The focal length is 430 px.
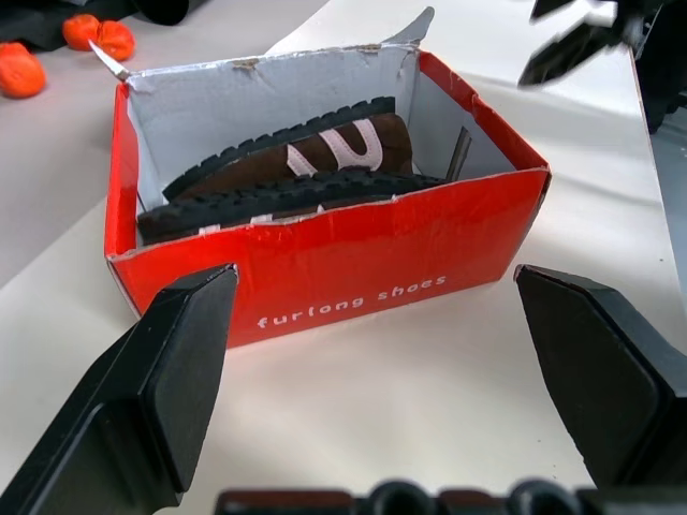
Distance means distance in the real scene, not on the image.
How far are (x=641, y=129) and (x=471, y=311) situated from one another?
25.6 cm

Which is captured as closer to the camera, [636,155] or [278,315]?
[278,315]

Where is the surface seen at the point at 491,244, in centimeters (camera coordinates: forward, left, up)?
(20.5, -7.1, 0.7)

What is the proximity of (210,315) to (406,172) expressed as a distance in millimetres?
216

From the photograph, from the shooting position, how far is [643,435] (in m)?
0.06

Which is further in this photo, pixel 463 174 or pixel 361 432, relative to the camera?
pixel 463 174

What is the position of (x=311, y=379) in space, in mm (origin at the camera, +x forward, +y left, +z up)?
(193, 15, -55)

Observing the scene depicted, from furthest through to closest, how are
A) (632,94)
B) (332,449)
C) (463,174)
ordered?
(632,94)
(463,174)
(332,449)

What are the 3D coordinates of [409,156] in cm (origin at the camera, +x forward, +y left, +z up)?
(27.7, -4.3, 6.8)

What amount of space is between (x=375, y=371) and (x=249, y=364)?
0.192 ft

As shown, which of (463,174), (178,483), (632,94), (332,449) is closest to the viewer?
(178,483)

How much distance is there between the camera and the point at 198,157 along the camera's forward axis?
259 millimetres

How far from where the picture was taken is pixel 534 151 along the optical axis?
197mm

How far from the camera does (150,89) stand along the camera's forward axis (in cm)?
22.7

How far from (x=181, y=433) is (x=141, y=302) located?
0.348ft

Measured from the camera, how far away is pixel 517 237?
0.21 meters

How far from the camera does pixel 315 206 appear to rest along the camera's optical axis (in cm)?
21.4

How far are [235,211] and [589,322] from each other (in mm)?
166

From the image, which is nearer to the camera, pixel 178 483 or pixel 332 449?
pixel 178 483

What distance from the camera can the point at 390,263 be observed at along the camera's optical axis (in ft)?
0.63

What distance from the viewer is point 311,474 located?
0.546 feet

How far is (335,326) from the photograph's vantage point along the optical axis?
0.21 meters

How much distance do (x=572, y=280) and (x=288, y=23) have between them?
0.47m
